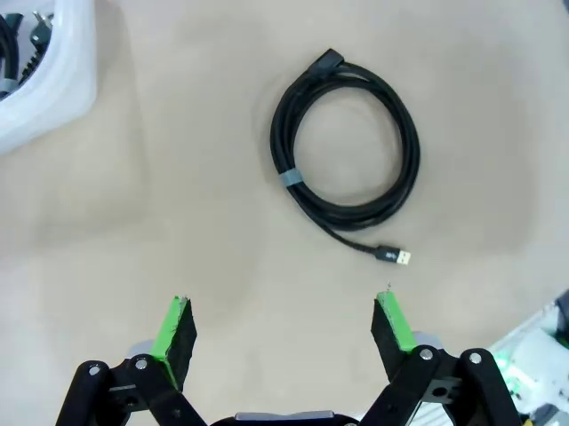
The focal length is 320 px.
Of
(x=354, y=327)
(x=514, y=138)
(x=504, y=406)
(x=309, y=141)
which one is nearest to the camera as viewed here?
(x=504, y=406)

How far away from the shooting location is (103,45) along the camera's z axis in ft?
0.774

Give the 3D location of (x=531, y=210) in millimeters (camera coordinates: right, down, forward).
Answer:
(327, -10, 334)

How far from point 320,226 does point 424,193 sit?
11.5 cm

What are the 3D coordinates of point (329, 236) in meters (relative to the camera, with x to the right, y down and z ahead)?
(0.042, 0.016, 0.287)

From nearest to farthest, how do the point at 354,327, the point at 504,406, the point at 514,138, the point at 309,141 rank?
the point at 504,406
the point at 309,141
the point at 354,327
the point at 514,138

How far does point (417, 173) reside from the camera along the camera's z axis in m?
0.287

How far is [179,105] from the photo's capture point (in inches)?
10.04

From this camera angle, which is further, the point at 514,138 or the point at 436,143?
the point at 514,138

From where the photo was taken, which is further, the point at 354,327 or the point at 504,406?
the point at 354,327

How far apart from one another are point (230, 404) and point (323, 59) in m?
0.341

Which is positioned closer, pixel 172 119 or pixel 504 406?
pixel 504 406

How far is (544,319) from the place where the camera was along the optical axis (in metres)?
0.532

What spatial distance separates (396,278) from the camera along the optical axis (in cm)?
30.3

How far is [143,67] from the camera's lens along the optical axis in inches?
9.68

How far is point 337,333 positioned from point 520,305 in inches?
10.89

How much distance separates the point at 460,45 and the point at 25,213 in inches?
19.66

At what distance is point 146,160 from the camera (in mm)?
254

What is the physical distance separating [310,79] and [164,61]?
0.132 meters

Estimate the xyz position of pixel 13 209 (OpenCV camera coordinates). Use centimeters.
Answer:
(-25.9, -0.9, 23.2)

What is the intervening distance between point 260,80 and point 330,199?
0.123 m

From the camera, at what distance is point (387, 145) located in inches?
11.43

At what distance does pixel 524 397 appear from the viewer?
469 mm
